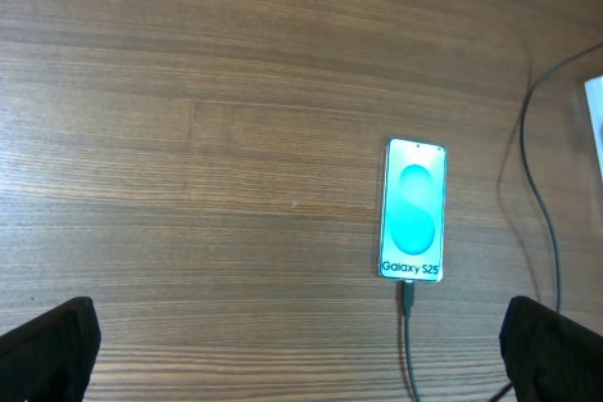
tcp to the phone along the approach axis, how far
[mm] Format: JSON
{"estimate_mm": 294}

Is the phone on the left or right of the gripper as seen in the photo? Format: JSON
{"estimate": "right"}

